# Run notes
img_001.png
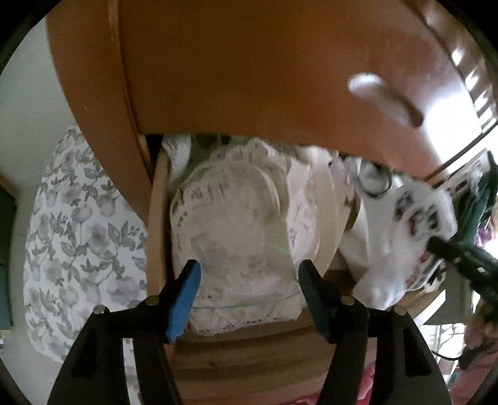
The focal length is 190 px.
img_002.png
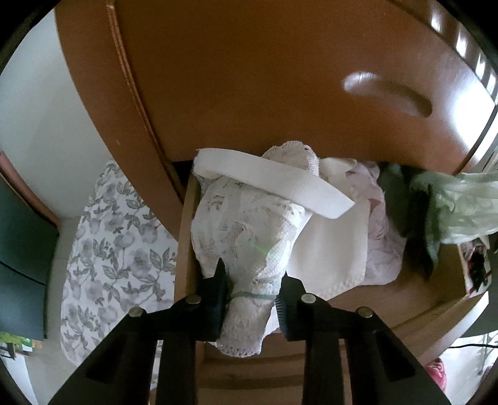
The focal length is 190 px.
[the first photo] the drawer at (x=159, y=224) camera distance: 135 millimeters
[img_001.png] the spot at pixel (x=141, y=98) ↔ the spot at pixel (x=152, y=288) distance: 131 millimeters
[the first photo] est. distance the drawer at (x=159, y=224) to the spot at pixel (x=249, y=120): 102 millimeters
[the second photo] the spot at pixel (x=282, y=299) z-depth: 81 millimeters
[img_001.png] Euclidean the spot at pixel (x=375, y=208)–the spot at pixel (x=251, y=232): 149 millimeters
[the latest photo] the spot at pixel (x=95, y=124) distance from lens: 102 millimeters
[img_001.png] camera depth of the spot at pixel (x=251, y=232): 120 millimeters
